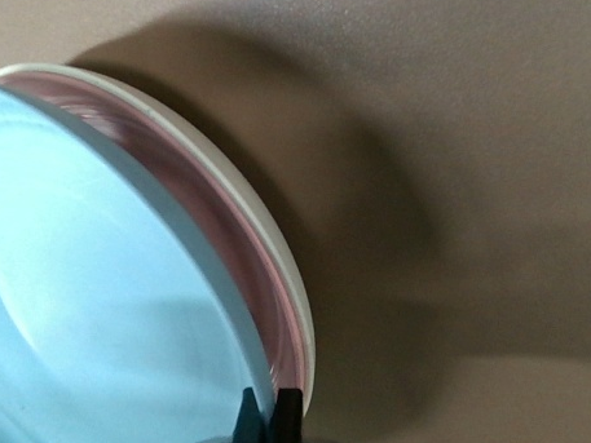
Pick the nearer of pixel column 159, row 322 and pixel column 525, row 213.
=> pixel column 525, row 213
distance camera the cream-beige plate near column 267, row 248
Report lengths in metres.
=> 0.161
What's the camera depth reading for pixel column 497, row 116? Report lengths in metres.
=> 0.134
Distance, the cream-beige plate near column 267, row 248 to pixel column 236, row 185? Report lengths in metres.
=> 0.022
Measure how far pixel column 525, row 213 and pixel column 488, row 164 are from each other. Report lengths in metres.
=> 0.018
